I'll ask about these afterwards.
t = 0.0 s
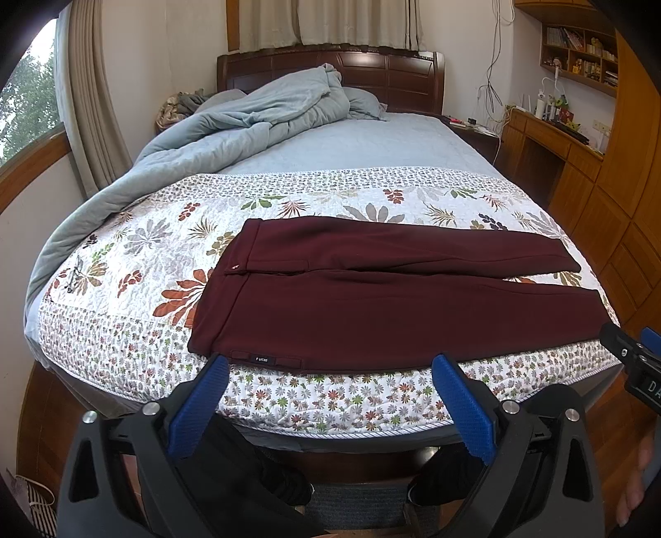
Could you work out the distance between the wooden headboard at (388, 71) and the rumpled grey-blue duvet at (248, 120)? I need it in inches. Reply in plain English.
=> Approximately 49.1 inches.
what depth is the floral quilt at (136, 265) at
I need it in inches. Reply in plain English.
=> It's 18.4 inches away.
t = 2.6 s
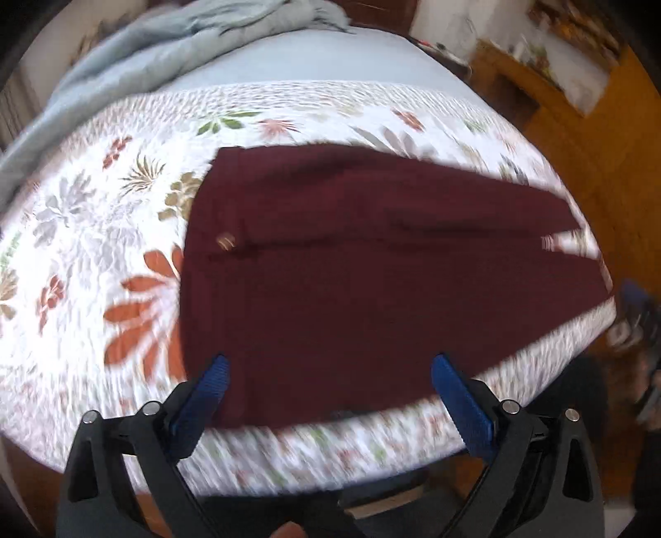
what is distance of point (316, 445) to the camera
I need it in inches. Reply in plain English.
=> 7.8 inches from the camera.
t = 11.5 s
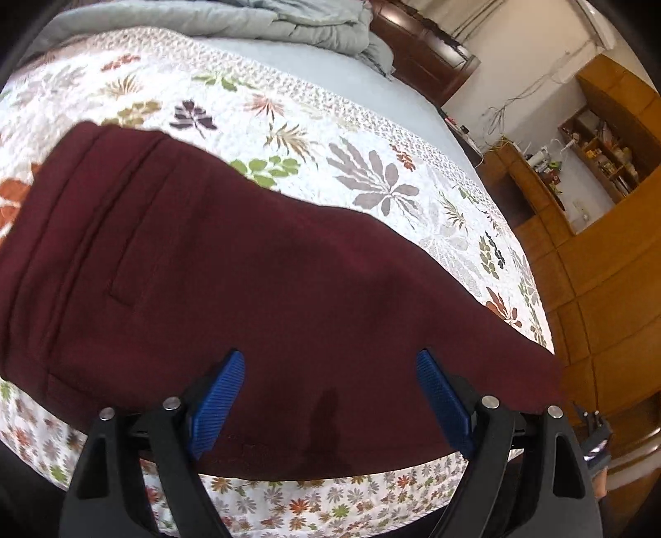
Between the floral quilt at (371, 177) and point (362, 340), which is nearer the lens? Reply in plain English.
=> Point (362, 340), I think.
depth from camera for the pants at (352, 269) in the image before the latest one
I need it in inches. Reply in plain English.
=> 9.8 inches from the camera.
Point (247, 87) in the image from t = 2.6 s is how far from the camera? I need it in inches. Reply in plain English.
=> Roughly 17.9 inches.
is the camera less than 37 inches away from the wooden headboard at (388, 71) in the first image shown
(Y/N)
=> N
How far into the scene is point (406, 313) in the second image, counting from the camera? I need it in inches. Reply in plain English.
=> About 9.6 inches.
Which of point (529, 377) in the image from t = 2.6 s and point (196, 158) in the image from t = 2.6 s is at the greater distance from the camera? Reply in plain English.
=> It's point (196, 158) in the image from t = 2.6 s.
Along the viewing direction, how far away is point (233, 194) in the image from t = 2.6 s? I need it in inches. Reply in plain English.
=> Close to 10.6 inches.
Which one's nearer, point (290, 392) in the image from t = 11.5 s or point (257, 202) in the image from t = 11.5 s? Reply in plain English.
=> Point (290, 392) in the image from t = 11.5 s, I think.
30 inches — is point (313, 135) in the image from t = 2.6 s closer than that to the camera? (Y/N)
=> Y
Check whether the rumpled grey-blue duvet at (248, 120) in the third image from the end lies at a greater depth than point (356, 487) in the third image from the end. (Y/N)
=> Y
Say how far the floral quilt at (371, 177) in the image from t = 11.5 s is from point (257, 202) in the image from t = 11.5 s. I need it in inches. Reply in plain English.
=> About 9.1 inches.
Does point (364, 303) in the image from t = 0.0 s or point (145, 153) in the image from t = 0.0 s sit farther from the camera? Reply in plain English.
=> Farther: point (145, 153) in the image from t = 0.0 s
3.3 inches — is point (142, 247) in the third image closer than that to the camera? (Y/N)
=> N
